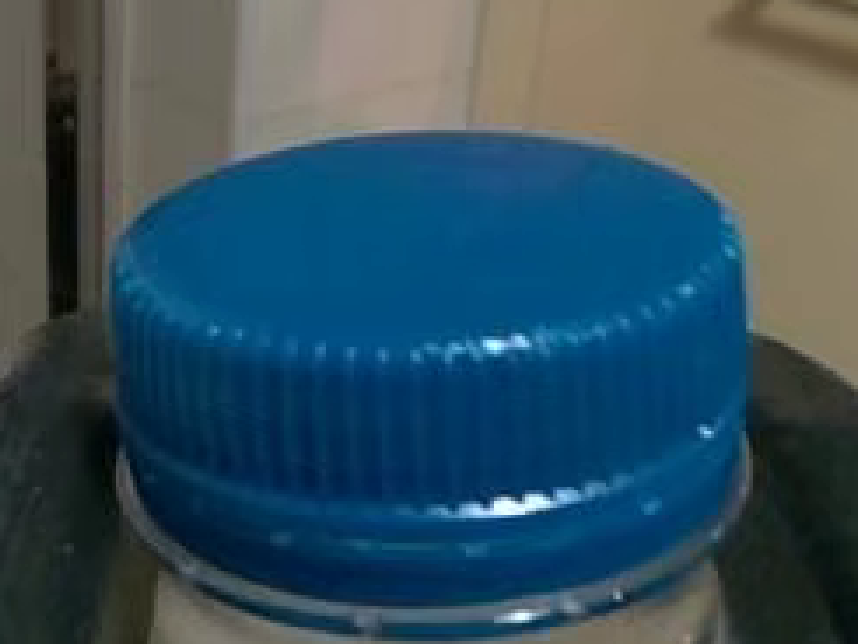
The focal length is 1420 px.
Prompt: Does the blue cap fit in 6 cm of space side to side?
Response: yes

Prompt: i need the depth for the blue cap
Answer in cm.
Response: 5.8 cm

